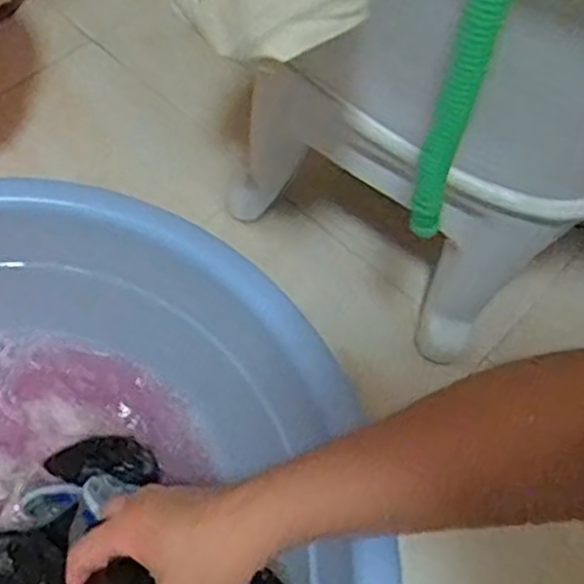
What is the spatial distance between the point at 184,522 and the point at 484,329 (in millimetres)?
444

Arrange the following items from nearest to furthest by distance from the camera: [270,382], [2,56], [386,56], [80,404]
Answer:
[386,56]
[270,382]
[80,404]
[2,56]

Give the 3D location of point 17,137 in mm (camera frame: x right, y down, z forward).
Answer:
(-320, -181, 817)

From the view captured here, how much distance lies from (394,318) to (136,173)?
0.329m

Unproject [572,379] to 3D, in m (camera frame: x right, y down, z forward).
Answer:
(0.133, 0.041, 0.395)

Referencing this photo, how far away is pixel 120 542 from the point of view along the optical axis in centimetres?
44.6

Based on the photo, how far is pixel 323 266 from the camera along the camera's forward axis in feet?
2.598

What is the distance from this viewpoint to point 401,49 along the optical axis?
0.485 m

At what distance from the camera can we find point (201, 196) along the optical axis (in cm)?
82.1

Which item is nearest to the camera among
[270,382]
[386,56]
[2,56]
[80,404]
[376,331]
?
[386,56]

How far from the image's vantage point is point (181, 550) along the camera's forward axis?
17.25 inches

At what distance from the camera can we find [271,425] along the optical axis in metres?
0.580

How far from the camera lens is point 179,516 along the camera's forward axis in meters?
0.444

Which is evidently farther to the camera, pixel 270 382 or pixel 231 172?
pixel 231 172

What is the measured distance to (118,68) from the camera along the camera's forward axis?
887mm

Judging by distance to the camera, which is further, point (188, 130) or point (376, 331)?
point (188, 130)

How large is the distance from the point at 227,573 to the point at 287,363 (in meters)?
0.157

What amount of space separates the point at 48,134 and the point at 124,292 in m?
0.328

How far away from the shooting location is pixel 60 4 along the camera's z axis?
0.910 meters

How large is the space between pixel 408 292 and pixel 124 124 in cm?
38.3

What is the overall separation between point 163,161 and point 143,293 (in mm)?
295

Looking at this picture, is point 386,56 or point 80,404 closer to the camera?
point 386,56

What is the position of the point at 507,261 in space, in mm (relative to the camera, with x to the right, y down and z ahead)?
(174, -28, 654)
